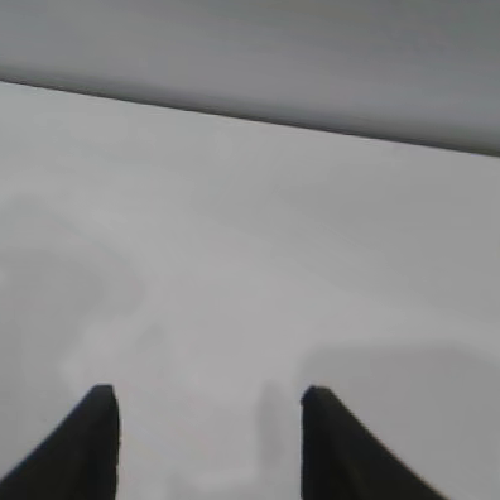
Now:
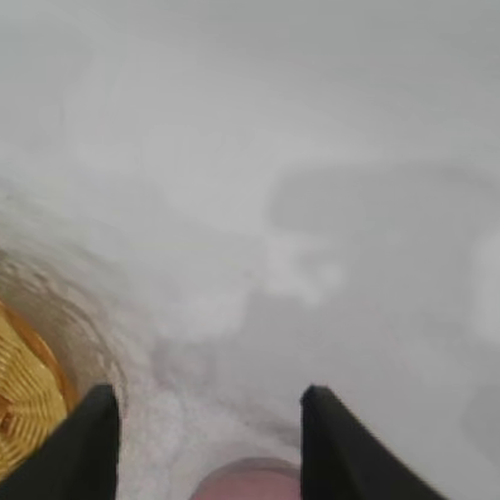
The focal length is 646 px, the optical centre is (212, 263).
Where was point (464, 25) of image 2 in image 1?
[409, 315]
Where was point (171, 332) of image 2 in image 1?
out of view
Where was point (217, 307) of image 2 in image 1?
out of view
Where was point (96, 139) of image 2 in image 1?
hidden
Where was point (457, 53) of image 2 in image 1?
[408, 341]
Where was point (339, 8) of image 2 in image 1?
[293, 304]
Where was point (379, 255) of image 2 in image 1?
out of view
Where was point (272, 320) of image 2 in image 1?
out of view
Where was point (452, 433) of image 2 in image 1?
out of view
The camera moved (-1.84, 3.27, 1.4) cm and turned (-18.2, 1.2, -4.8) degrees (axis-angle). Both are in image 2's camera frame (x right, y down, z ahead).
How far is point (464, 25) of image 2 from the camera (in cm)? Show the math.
Same point in image 1: (409, 315)
Lens distortion: small
With the camera's turn undone = (409, 315) rotated by (18.2, -1.2, 4.8) degrees = (402, 124)
Parallax in y = 124 - 25 = 99 px
Pixels from centre = 124 - 263 = -139 px
Depth = (focal length * move down - pixels from centre * move ahead) / parallax = (646 * 3.27 - (-139) * 1.4) / 99 = (2112.42 - (-194.6)) / 99 = 2307.02 / 99 = 23.3 cm
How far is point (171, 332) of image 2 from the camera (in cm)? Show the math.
Same point in image 1: out of view, so can't triangulate
Estimated depth ~ 26.4 cm
